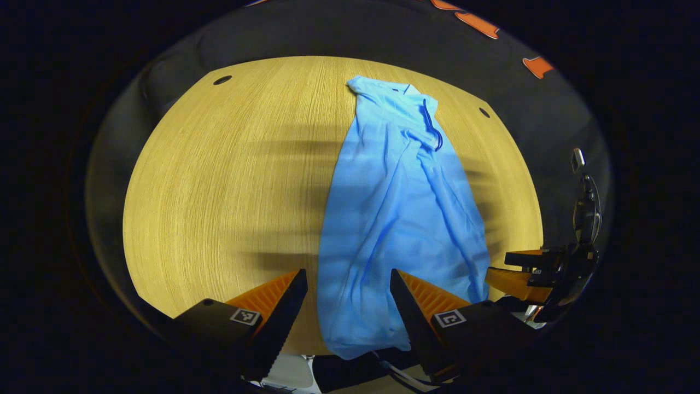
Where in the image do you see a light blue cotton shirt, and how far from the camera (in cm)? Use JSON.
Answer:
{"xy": [399, 219], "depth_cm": 22.1}

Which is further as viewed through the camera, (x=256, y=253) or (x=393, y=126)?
(x=393, y=126)

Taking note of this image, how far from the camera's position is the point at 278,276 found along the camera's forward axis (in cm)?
18.0

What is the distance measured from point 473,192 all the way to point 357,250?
0.801 feet

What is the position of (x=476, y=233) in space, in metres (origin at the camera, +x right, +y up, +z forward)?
(0.205, -0.059, 0.229)

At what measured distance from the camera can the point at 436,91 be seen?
14.91 inches

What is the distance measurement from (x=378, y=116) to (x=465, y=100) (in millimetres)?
433

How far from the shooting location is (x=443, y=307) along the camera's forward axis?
0.079 meters

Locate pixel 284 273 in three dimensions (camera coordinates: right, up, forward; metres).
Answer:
(-0.079, -0.096, 0.182)

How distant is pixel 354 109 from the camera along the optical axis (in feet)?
0.927

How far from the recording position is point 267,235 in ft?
0.631

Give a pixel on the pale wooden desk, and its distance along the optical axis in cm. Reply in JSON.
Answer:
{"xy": [229, 180], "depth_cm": 20.5}

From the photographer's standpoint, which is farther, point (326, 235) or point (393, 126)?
point (393, 126)

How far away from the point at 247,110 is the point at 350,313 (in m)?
0.414

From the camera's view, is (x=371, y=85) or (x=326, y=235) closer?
(x=326, y=235)

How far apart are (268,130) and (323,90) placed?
0.163 metres

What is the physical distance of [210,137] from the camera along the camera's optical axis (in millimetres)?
221

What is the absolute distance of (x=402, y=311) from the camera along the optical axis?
10.1cm

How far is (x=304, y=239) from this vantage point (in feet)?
0.653
